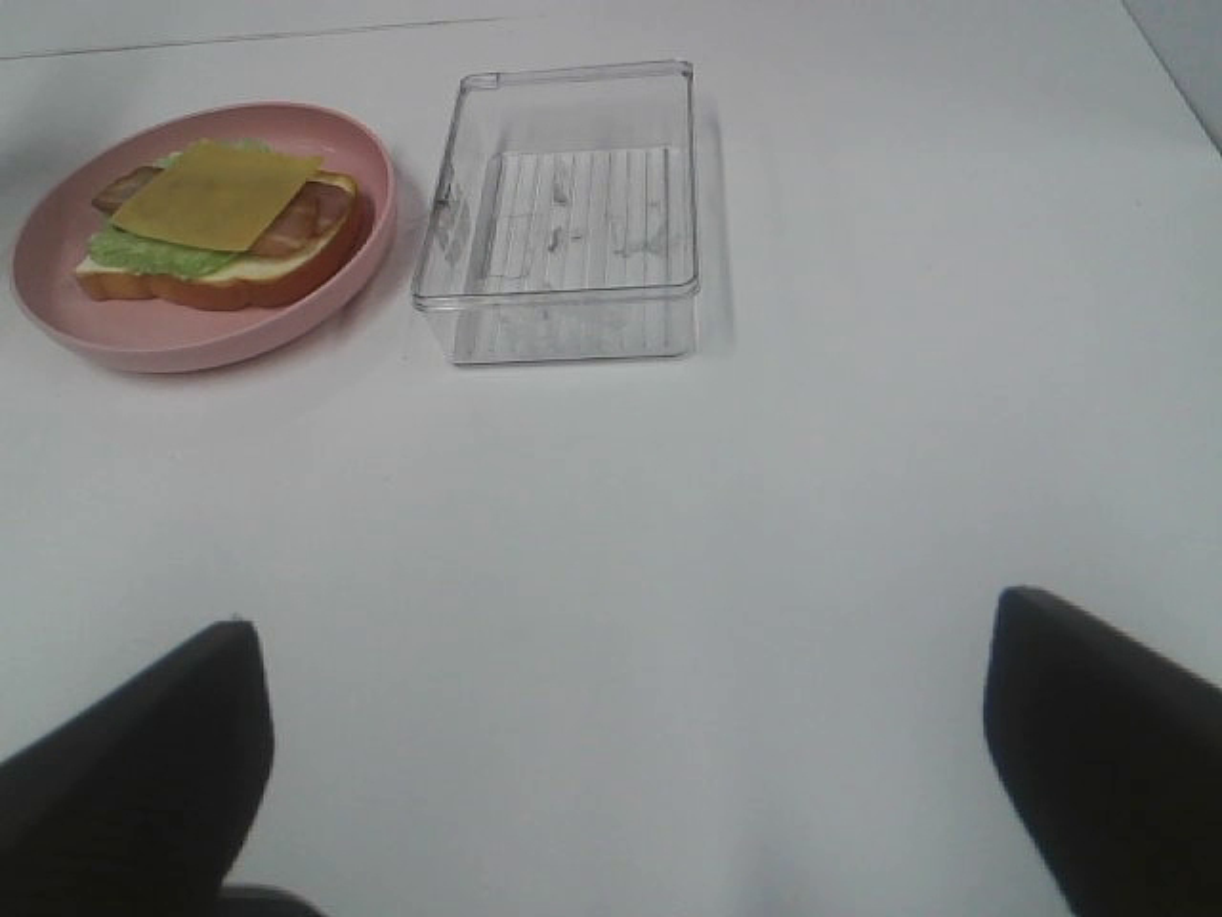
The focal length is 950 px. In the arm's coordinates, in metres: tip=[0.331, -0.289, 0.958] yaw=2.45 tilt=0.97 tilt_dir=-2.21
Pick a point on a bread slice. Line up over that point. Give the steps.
Bread slice: at (252, 277)
Going straight down, the gripper lands: below the picture
Error right in the picture ≈ -0.192 m
Error up in the picture ≈ 0.294 m
Picture right, in the arm's axes = (cos(yaw), sin(yaw)) = (cos(2.45), sin(2.45)) = (-0.770, 0.638)
Picture up, in the arm's axes = (-sin(yaw), cos(yaw)) = (-0.638, -0.770)
Move = error right * picture right + error up * picture up = -0.192 * (-0.770, 0.638) + 0.294 * (-0.638, -0.770) = (-0.040, -0.349) m
Target = tip + move = (0.331, -0.289) + (-0.040, -0.349) = (0.291, -0.638) m
Distance to move = sqrt((-0.040)^2 + (-0.349)^2) = 0.351 m
Already lined up (within 0.02 m)? 0.351 >= 0.02, so no
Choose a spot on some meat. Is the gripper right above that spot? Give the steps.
Meat: at (319, 201)
Going straight down, the gripper lands: below the picture
Error right in the picture ≈ -0.166 m
Error up in the picture ≈ 0.347 m
Picture right, in the arm's axes = (cos(yaw), sin(yaw)) = (cos(2.45), sin(2.45)) = (-0.770, 0.638)
Picture up, in the arm's axes = (-sin(yaw), cos(yaw)) = (-0.638, -0.770)
Move = error right * picture right + error up * picture up = -0.166 * (-0.770, 0.638) + 0.347 * (-0.638, -0.770) = (-0.094, -0.373) m
Target = tip + move = (0.331, -0.289) + (-0.094, -0.373) = (0.237, -0.662) m
Distance to move = sqrt((-0.094)^2 + (-0.373)^2) = 0.385 m
Lined up (within 0.02 m)? 0.385 >= 0.02, so no
